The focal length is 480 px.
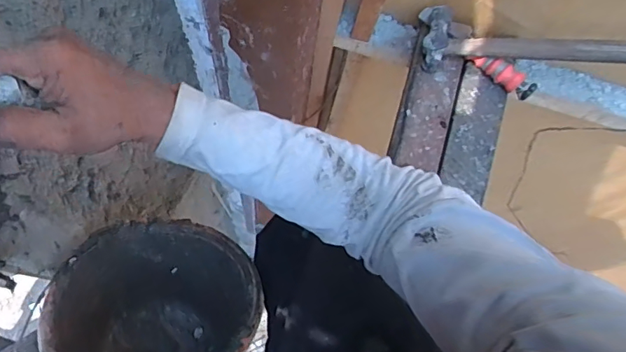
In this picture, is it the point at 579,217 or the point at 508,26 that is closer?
the point at 508,26

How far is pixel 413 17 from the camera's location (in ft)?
2.655

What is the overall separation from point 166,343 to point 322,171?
45.6 centimetres

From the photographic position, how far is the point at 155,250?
2.175 feet

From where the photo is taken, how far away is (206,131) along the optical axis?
342 mm

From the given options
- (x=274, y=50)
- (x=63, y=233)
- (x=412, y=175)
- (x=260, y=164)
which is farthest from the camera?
(x=274, y=50)

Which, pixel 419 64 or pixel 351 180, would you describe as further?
pixel 419 64

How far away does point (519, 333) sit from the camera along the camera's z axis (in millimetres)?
276

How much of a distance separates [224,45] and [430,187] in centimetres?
47.9

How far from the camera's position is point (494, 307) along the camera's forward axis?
0.300m

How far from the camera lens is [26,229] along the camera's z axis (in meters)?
0.511

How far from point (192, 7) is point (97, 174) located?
27.9 centimetres

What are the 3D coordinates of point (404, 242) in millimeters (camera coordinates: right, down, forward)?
(67, 50, 368)

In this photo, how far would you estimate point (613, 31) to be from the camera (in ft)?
2.544

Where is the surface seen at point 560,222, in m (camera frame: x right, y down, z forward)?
(0.705, 0.133, 1.477)

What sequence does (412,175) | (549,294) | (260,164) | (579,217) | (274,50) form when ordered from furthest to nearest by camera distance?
(579,217)
(274,50)
(412,175)
(260,164)
(549,294)

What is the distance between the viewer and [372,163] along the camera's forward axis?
0.398m

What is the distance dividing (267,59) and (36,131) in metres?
0.513

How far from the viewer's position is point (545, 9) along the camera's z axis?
2.871 feet

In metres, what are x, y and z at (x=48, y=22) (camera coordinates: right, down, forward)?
(-0.253, -0.147, 0.432)

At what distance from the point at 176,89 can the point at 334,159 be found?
13.5 centimetres

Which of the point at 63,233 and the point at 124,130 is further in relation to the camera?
the point at 63,233

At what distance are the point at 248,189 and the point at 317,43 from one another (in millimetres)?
546
